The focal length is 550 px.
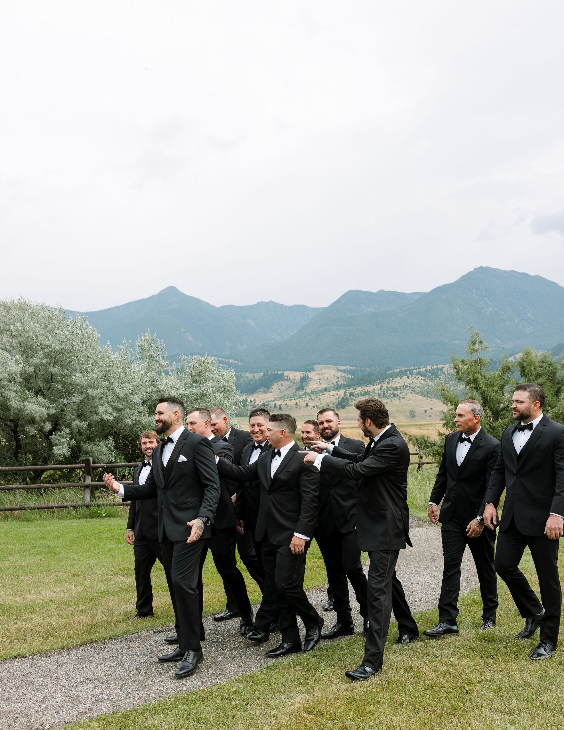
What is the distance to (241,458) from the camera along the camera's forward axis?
677cm

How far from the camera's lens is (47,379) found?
2122 centimetres

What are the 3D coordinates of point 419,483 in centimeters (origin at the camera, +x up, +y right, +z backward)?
(-418, 485, -1931)

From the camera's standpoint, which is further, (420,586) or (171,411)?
(420,586)

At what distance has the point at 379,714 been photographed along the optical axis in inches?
150

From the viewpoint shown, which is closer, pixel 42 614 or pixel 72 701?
pixel 72 701

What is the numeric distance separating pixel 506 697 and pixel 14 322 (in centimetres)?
2206

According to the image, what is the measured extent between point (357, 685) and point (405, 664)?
575 millimetres

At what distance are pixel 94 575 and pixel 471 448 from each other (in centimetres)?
618

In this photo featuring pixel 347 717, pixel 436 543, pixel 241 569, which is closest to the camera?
pixel 347 717

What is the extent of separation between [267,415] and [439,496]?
2190mm

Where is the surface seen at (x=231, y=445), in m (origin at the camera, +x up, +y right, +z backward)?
(-0.97, -0.61, -6.57)

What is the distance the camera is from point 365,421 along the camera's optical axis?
195 inches

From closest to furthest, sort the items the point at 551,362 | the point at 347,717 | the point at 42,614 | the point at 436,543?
the point at 347,717
the point at 42,614
the point at 436,543
the point at 551,362

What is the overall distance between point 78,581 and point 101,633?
97.3 inches

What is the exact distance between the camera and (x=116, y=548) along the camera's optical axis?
10.7m

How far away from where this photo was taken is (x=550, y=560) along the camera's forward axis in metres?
4.90

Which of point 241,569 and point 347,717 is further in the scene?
point 241,569

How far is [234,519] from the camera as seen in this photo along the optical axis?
602 cm

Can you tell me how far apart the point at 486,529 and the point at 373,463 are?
1.93 m

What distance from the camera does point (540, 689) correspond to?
406 cm

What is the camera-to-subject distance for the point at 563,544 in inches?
409

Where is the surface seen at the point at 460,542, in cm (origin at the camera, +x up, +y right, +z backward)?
(-186, 187, -577)
